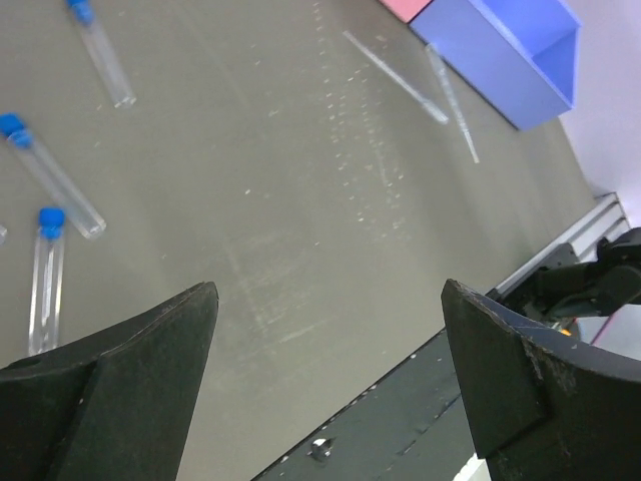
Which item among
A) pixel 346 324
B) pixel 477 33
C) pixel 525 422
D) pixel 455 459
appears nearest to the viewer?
pixel 525 422

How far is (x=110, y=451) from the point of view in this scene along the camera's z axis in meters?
0.079

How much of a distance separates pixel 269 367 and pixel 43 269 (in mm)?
162

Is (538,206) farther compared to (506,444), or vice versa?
(538,206)

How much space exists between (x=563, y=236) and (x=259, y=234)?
17.96 inches

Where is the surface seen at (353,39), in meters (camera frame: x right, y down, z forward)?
(0.029, -0.214, 0.413)

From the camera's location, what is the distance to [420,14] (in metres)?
0.444

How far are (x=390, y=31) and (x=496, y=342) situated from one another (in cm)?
43.9

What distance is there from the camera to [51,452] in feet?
0.216

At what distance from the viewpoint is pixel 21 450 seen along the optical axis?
0.060 m

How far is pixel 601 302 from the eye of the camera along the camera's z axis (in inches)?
15.66

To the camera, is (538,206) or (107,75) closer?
(107,75)

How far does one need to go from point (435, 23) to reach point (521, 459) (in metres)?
0.477

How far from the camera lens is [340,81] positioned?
0.391m

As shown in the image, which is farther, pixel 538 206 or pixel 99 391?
pixel 538 206

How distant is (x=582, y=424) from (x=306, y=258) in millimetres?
271

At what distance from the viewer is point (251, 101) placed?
1.095ft

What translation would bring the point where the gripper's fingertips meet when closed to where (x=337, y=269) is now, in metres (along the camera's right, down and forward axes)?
(0.009, 0.005, 0.193)

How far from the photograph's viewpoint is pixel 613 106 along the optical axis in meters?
0.616

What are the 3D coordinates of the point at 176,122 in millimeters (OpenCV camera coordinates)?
(-113, -90, 295)

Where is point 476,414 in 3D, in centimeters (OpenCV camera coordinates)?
(4.4, 5.1, 11.4)

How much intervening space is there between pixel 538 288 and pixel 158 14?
0.478 meters

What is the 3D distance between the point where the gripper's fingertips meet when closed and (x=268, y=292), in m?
0.164

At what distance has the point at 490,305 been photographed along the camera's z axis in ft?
0.372

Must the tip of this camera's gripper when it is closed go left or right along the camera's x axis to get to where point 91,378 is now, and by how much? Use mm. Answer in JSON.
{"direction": "left", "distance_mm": 45}

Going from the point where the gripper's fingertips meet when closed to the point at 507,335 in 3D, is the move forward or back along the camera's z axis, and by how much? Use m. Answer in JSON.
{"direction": "back", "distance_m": 0.056}

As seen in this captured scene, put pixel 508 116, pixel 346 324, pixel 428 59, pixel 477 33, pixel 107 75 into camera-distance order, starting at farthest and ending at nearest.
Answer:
pixel 508 116 > pixel 428 59 > pixel 477 33 > pixel 346 324 > pixel 107 75
